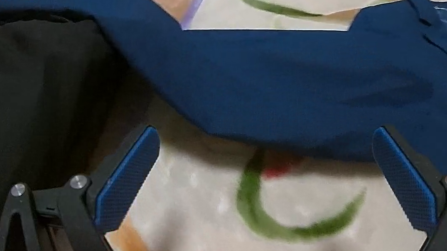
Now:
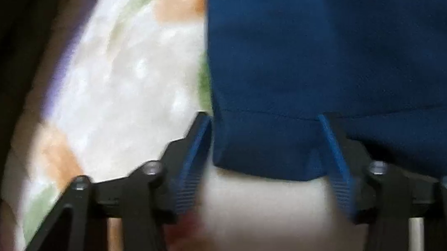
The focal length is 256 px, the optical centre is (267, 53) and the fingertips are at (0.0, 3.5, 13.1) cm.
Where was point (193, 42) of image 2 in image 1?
[234, 165]
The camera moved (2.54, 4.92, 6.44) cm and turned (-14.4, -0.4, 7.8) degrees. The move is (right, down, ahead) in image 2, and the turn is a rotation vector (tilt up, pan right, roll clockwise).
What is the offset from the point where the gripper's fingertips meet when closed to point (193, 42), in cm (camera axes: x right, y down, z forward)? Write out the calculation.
In image 1: (234, 165)
Lens distortion: too large to triangulate
Depth by eye: about 14.0 cm
Right of the camera: about -4.2 cm
Down from the camera: about -0.6 cm
Offset = (right, down, depth) - fingertips = (-4.2, -0.6, 14.0) - (0.0, 3.5, 13.1) = (-4.2, -4.1, 0.9) cm
Between the fingers? no
